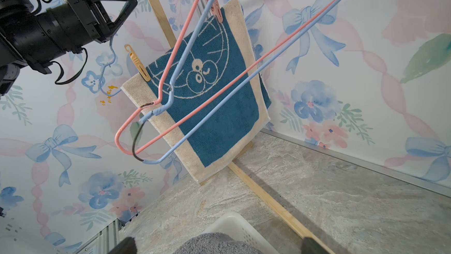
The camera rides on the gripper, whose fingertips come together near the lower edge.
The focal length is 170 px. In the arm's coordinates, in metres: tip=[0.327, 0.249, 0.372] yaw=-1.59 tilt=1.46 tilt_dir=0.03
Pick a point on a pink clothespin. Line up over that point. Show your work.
Pink clothespin: pixel (216, 9)
Where the gripper would land: below the image
Offset right in the image ≈ 0.029 m
Offset up in the image ≈ 0.429 m
Image right, in the arm's axes = (cos(yaw), sin(yaw)) = (cos(-1.59), sin(-1.59)) = (-0.019, -1.000)
Image up, in the arm's axes = (-sin(yaw), cos(yaw)) = (1.000, -0.019)
Move = offset right × image right + offset up × image up = 0.029 × (-0.019, -1.000) + 0.429 × (1.000, -0.019) = (0.428, -0.037) m
Goal = tip + move = (0.327, 0.249) + (0.428, -0.037) = (0.755, 0.212) m
Distance to move = √(0.428² + (-0.037)²) = 0.430 m
Lined up before moving (within 0.02 m)? 0.430 ≥ 0.02, so no
